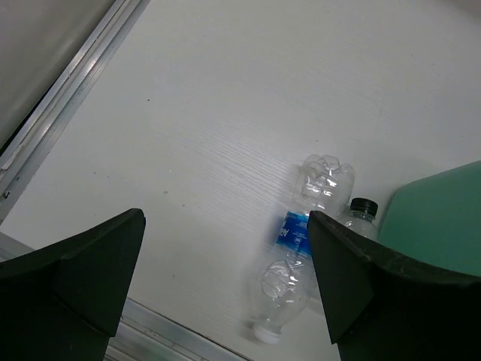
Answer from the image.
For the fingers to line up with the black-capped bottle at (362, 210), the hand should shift sixteen centimetres to the right.
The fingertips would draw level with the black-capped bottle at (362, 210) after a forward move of twelve centimetres.
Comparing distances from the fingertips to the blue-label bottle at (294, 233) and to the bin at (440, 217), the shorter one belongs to the blue-label bottle.
